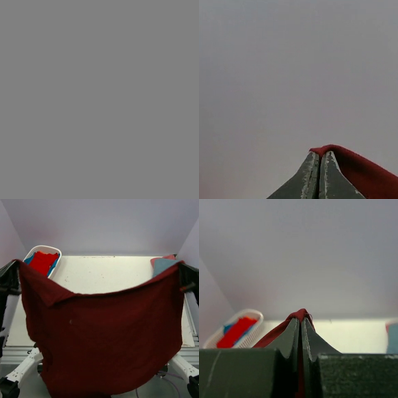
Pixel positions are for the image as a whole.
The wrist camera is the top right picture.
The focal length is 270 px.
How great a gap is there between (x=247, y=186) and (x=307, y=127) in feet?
0.864

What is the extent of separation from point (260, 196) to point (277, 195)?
84.0 centimetres

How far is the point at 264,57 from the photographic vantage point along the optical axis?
744 millimetres

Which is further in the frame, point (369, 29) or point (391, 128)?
point (391, 128)

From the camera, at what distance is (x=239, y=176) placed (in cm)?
83.5

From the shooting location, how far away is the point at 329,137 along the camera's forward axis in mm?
853

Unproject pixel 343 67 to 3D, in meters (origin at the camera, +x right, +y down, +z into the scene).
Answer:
(0.136, -0.094, 0.794)

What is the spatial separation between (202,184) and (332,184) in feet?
2.681

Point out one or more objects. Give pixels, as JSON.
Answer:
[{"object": "maroon t-shirt", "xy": [388, 182]}]

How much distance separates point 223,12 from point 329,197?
0.690m

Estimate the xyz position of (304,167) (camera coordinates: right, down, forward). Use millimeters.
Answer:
(3, 29, 114)

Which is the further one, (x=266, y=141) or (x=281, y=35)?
(x=266, y=141)

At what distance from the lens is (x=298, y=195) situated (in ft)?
0.276

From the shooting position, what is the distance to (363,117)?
2.805 feet

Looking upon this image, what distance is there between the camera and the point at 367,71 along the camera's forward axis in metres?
0.811

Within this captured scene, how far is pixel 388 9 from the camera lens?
0.773 metres

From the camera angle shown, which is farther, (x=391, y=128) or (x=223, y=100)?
(x=391, y=128)

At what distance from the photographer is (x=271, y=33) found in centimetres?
73.0
